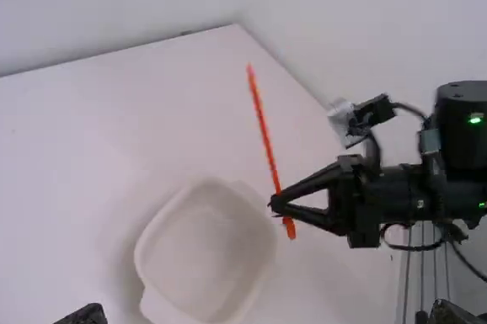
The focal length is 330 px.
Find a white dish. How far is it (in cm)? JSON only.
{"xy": [204, 253], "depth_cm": 42.2}
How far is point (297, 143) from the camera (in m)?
0.719
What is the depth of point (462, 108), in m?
0.264
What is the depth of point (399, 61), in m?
0.794
